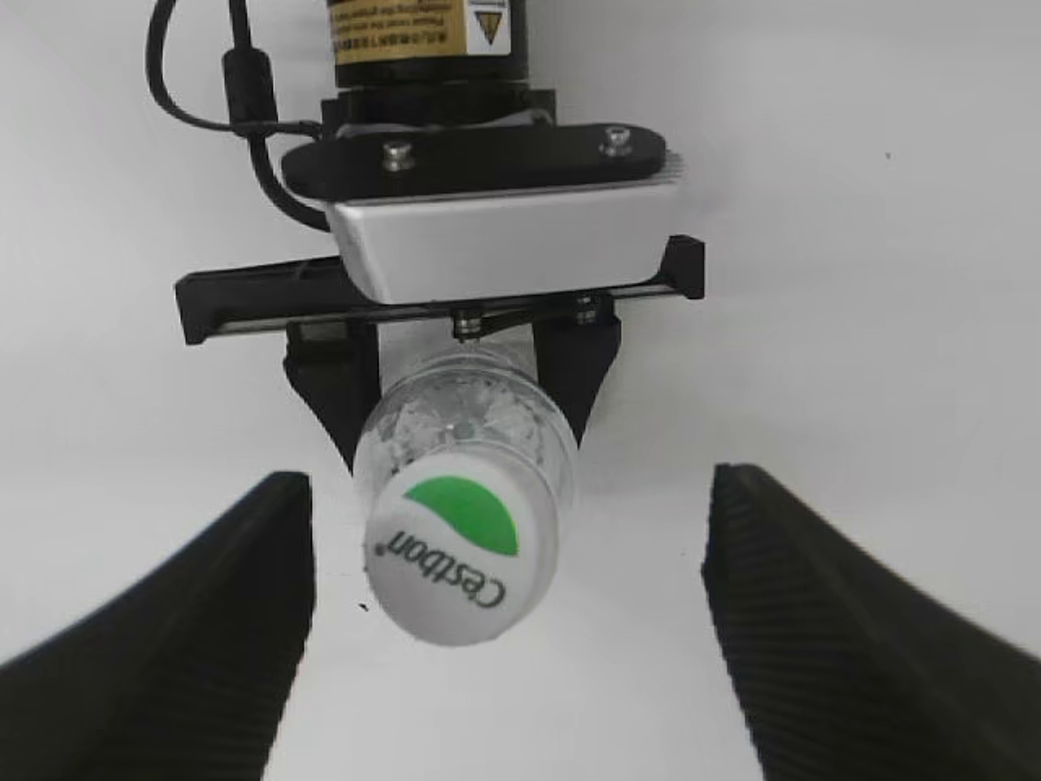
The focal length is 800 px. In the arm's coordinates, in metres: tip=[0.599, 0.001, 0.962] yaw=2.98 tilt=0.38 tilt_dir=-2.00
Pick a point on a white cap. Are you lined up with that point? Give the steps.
White cap: at (464, 552)
Where the gripper would land: (505, 503)
Error right in the image: about -0.007 m
Error up in the image: about -0.008 m
Image right, in the arm's axes = (cos(yaw), sin(yaw)) = (cos(2.98), sin(2.98)) = (-0.987, 0.161)
Image up, in the arm's axes = (-sin(yaw), cos(yaw)) = (-0.161, -0.987)
Move = error right * image right + error up * image up = -0.007 * (-0.987, 0.161) + (-0.008) * (-0.161, -0.987) = (0.008, 0.007) m
Target = tip + move = (0.599, 0.001) + (0.008, 0.007) = (0.607, 0.008) m
Distance to move = sqrt(0.008^2 + 0.007^2) = 0.011 m
Lined up (within 0.02 m)? 0.011 < 0.02, so yes
